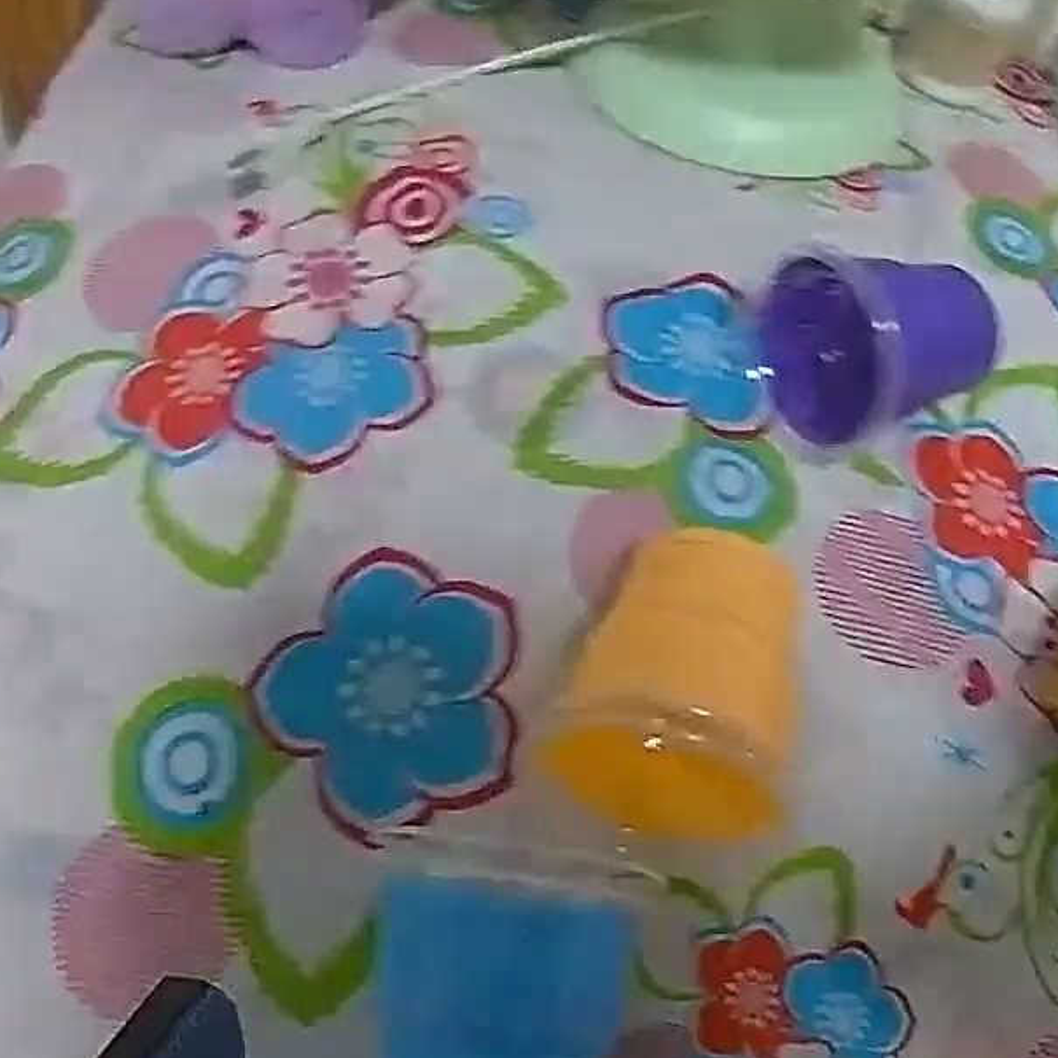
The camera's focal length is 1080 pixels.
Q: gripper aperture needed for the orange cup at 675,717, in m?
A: My estimate is 0.059m.
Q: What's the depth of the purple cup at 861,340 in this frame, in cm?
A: About 37.0cm from the camera.
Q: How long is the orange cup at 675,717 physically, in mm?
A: It comes to about 89mm.
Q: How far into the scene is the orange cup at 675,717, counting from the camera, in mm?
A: Depth: 259mm.
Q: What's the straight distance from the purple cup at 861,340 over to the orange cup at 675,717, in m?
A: About 0.184m, straight-line.
